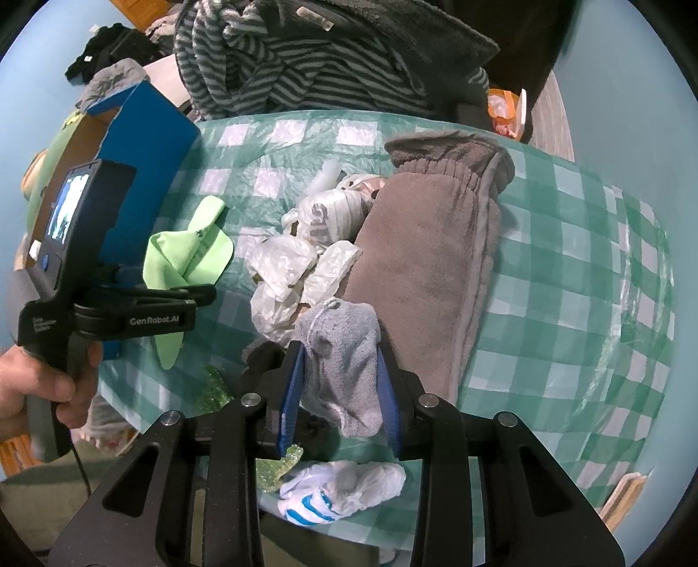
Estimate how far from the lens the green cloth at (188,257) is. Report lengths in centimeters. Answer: About 22 cm.
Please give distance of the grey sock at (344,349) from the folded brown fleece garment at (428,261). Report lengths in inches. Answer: approx 3 in
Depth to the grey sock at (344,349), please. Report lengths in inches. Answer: Approximately 4 in.
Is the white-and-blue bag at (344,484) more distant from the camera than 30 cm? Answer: nope
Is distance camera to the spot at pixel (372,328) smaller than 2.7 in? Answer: nope
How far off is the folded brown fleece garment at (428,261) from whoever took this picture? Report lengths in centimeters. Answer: Roughly 14 cm.
